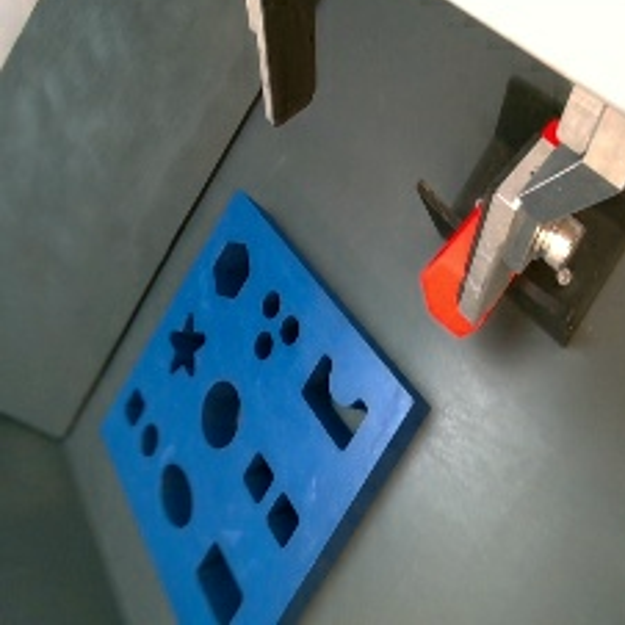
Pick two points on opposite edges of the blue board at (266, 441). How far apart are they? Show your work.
True size ≈ 24.3 cm
Edges: (140, 361), (366, 505)
Size in the image = sqrt((366 - 140)^2 + (505 - 361)^2) = 268 px
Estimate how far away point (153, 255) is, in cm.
49.8
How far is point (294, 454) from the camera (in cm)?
33.4
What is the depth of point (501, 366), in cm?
33.2
